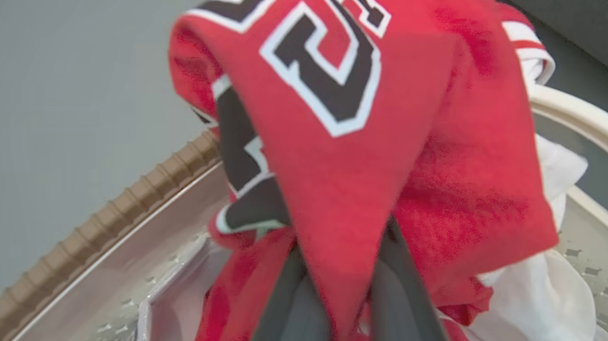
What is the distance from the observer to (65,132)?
33.0 centimetres

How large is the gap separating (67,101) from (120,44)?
70 mm

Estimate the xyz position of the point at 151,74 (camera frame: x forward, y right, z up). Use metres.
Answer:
(0.354, -0.133, 0.085)

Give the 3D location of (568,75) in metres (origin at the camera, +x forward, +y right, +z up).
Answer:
(0.351, 0.257, 0.094)

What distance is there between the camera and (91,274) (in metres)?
0.164

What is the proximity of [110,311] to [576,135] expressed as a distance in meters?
0.219

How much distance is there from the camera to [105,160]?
32.2 centimetres

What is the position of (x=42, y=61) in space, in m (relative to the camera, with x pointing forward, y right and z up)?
(0.355, -0.228, 0.096)

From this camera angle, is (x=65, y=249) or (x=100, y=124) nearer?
(x=65, y=249)

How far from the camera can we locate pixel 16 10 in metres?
0.374

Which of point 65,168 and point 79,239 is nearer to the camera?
point 79,239

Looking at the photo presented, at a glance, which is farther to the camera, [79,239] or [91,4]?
[91,4]

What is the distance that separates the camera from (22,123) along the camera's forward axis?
332mm

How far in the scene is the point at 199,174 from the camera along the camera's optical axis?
6.98 inches

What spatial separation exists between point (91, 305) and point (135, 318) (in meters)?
0.021

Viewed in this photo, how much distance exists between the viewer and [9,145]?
0.324 meters

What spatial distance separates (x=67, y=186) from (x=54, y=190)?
1.0 centimetres

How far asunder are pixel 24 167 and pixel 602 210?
0.388 metres

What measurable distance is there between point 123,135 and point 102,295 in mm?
187

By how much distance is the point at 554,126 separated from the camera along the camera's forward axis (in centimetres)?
15.2

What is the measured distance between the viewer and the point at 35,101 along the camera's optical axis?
0.339 meters

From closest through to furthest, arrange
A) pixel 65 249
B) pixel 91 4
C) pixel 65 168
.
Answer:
pixel 65 249
pixel 65 168
pixel 91 4

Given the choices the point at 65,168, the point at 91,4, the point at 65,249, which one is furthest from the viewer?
the point at 91,4
